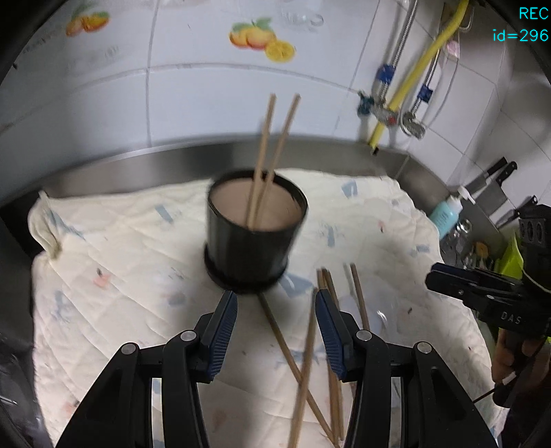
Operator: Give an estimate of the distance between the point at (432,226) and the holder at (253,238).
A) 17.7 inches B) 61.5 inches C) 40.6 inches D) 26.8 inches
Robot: A) 17.7 inches
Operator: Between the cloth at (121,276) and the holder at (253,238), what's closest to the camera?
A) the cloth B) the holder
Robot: B) the holder
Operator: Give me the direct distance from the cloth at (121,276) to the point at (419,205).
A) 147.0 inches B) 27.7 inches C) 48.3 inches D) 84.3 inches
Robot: B) 27.7 inches
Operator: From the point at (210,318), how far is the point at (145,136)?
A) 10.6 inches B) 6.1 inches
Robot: A) 10.6 inches
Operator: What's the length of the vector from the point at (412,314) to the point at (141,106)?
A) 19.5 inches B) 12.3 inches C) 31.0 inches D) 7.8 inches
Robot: A) 19.5 inches
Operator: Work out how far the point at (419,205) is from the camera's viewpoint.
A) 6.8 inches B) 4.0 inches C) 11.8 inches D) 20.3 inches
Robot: D) 20.3 inches
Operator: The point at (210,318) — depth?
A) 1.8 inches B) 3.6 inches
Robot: B) 3.6 inches
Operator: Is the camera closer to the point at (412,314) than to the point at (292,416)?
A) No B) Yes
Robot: A) No
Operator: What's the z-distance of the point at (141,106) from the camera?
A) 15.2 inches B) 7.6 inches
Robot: B) 7.6 inches
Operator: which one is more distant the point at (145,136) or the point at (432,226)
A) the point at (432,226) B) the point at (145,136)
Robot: A) the point at (432,226)
